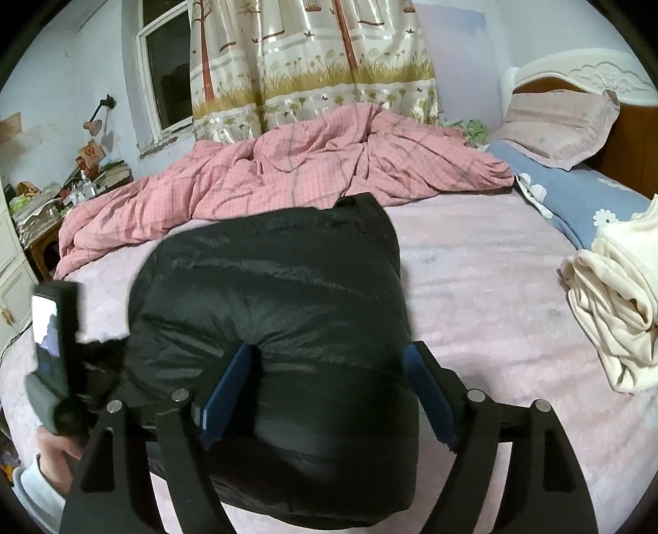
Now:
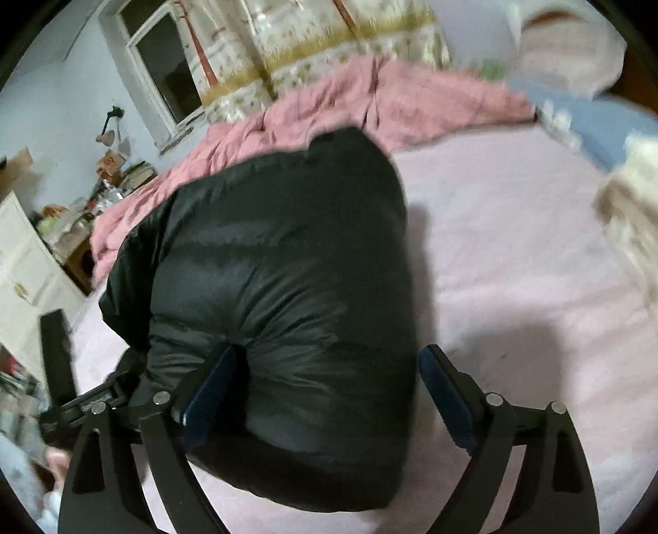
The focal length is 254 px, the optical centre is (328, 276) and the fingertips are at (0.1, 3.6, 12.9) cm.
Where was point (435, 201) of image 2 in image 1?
[420, 260]
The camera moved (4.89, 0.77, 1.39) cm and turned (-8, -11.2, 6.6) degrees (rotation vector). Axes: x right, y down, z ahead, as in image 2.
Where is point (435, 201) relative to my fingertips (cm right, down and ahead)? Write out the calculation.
Match in image 1: (420, 260)
Lens distortion: too large to triangulate
Estimated depth ≈ 27.1 cm
Right of the camera ≈ 12.7 cm
Down from the camera ≈ -9.0 cm
Offset = (right, down, depth) − fingertips = (12.7, -9.0, 27.1) − (0.1, 3.6, 12.9) = (12.6, -12.6, 14.2) cm
Between the fingers? no
